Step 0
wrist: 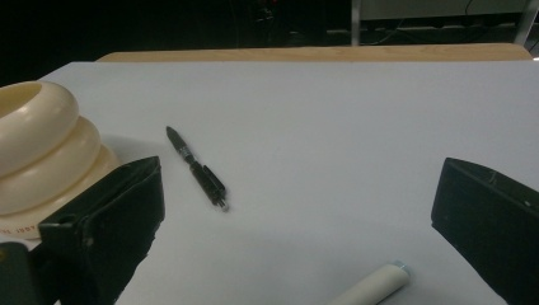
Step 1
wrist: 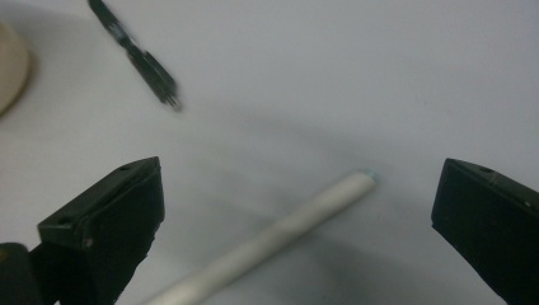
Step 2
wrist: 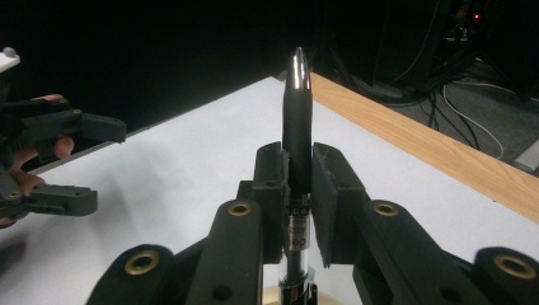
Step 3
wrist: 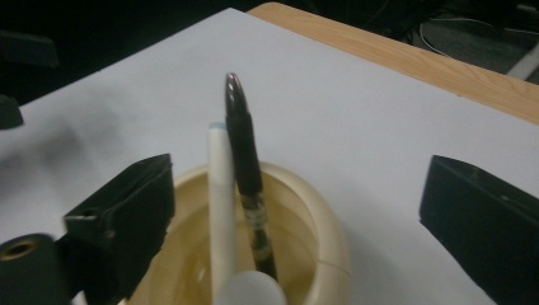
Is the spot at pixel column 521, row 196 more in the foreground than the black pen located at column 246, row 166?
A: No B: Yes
B: Yes
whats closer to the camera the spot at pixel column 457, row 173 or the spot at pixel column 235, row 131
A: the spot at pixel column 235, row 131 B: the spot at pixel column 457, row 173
B: the spot at pixel column 457, row 173
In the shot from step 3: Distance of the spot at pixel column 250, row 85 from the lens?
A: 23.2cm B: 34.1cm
B: 34.1cm
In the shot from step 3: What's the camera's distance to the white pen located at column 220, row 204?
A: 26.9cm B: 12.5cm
B: 12.5cm
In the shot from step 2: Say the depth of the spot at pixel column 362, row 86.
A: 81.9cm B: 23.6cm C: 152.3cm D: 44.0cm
C: 152.3cm
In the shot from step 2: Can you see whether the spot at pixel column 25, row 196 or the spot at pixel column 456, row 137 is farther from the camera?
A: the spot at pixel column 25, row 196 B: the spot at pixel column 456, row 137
B: the spot at pixel column 456, row 137
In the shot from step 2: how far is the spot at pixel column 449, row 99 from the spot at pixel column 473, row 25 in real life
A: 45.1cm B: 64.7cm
A: 45.1cm
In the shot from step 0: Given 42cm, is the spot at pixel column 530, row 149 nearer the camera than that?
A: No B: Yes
B: Yes
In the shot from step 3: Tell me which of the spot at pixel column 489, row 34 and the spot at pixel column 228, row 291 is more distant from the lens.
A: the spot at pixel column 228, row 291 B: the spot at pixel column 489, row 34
B: the spot at pixel column 489, row 34
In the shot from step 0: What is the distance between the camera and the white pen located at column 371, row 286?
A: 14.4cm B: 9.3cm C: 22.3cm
A: 14.4cm
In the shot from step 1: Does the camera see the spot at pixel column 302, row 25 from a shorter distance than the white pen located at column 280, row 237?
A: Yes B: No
B: No
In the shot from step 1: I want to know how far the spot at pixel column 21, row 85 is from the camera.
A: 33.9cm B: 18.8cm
B: 18.8cm
